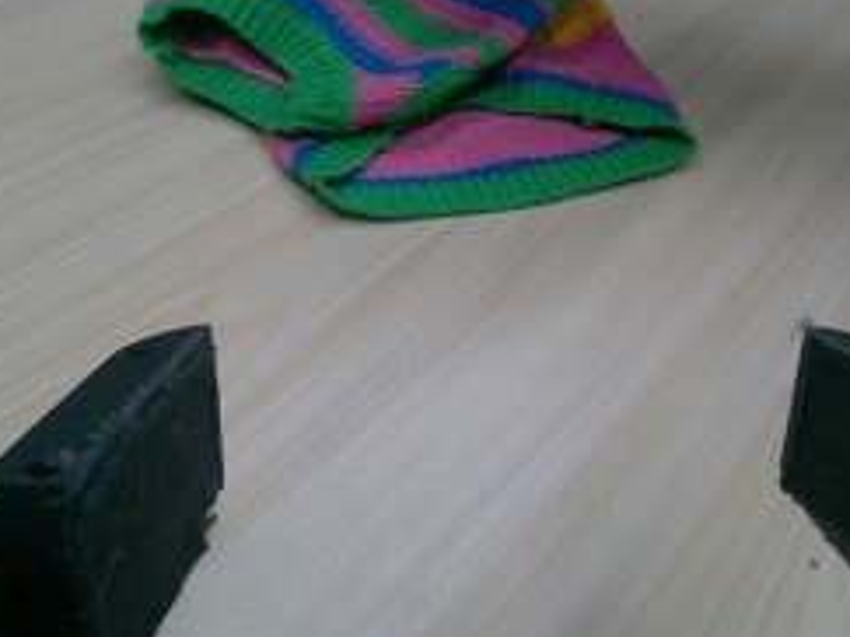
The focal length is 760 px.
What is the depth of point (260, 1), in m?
0.31
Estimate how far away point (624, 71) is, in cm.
32.3
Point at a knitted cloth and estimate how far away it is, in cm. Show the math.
Position in the image: (449, 96)
Edges: (187, 89), (666, 89)
Size in pixels = 666 - 187 = 479 px
Physical size ≈ 19.9 cm
Distance from the camera = focal length * physical size / size in pixels = 760 * 19.9 / 479 = 31.6 cm
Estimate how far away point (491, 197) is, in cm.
27.4
